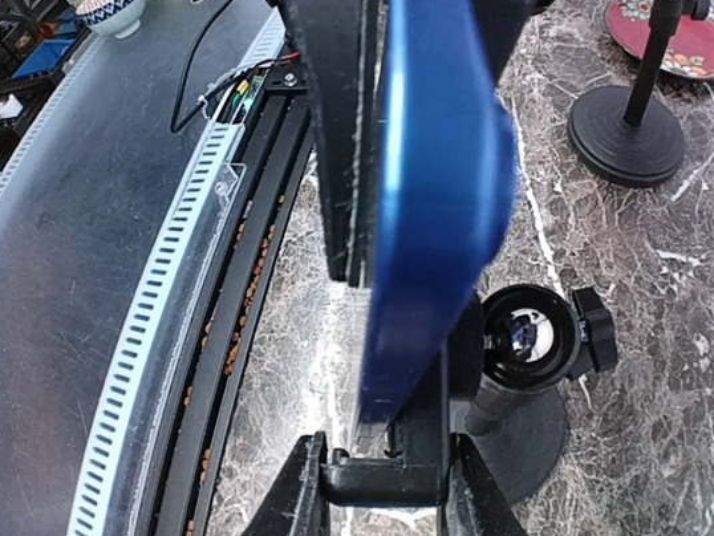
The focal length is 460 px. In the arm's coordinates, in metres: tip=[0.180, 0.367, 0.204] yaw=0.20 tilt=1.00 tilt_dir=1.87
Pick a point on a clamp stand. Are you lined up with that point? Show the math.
Clamp stand: at (625, 134)
Spot straight below the gripper: (428, 466)
Error right in the picture ≈ 0.184 m
Error up in the picture ≈ 0.241 m
Picture right, in the arm's axes = (cos(yaw), sin(yaw)) = (cos(0.20), sin(0.20)) = (0.980, 0.199)
Picture up, in the arm's axes = (-sin(yaw), cos(yaw)) = (-0.199, 0.980)
Move = error right × picture right + error up × picture up = 0.184 × (0.980, 0.199) + 0.241 × (-0.199, 0.980) = (0.132, 0.273) m
Target = tip + move = (0.180, 0.367) + (0.132, 0.273) = (0.312, 0.640) m
Distance to move = √(0.132² + 0.273²) = 0.303 m
Lined up (within 0.02 m)? 0.303 ≥ 0.02, so no
